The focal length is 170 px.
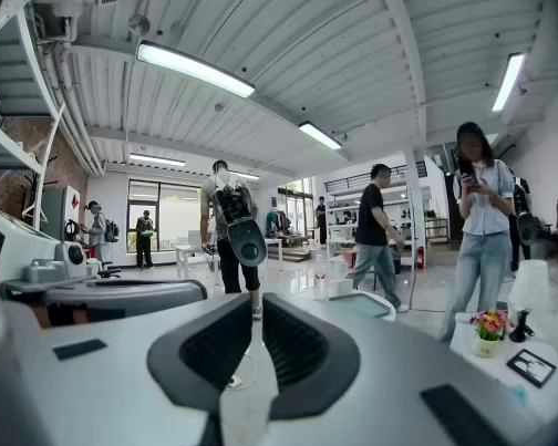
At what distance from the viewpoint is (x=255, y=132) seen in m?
2.934

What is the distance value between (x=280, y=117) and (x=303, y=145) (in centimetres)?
151.9

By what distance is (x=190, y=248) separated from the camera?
87.59 inches

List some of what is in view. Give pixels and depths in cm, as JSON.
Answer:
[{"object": "tray", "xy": [362, 304], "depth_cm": 72.1}]

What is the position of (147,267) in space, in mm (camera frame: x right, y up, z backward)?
(-3663, -1336, -3812)

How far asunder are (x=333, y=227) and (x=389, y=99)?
2923 mm

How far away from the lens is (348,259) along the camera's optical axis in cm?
271.9

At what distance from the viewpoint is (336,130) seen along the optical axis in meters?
3.012

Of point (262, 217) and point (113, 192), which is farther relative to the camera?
point (262, 217)

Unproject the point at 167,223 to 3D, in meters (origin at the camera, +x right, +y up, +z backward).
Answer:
(-3.439, -0.044, -4.487)

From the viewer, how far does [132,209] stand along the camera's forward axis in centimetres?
371.2

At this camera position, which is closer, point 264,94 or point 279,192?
point 264,94

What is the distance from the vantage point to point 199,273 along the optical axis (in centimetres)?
365.8

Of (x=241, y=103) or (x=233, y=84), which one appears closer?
(x=233, y=84)

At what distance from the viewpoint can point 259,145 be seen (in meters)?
3.506

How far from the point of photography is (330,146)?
119.08 inches

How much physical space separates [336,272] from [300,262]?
4.395 ft

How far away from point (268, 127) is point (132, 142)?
2.648 metres
